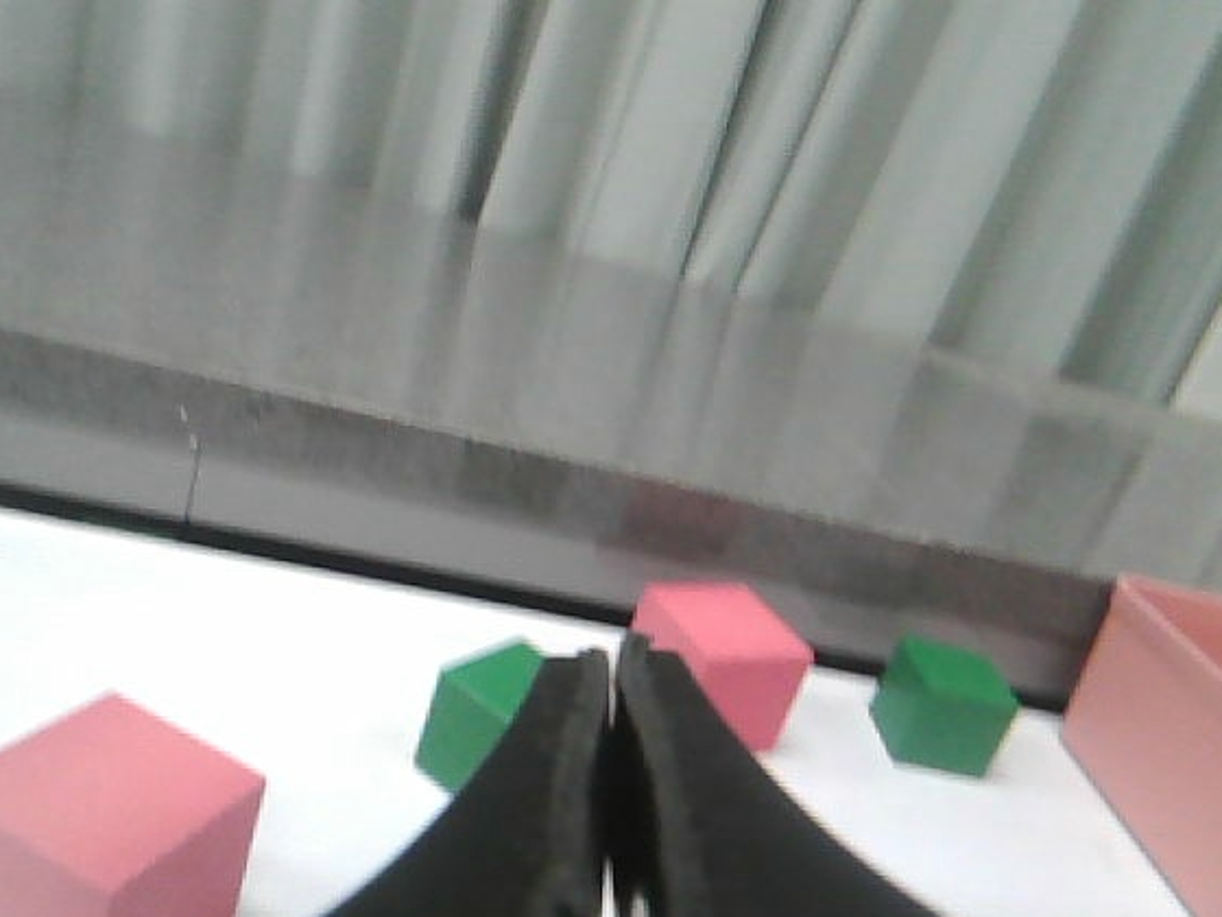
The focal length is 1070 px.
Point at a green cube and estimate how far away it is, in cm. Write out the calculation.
Location: (945, 704)
Opposite edges: (921, 763), (966, 651)
Size in the image = sqrt((966 - 921)**2 + (763 - 651)**2) = 121 px
True size ~ 6.2 cm
Depth = focal length * true size / size in the image = 1070 * 6.2 / 121 = 54.8 cm
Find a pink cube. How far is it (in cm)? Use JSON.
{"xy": [92, 846], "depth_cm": 28.2}
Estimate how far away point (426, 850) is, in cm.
7.8
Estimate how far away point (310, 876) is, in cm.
36.8
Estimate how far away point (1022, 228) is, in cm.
122.1
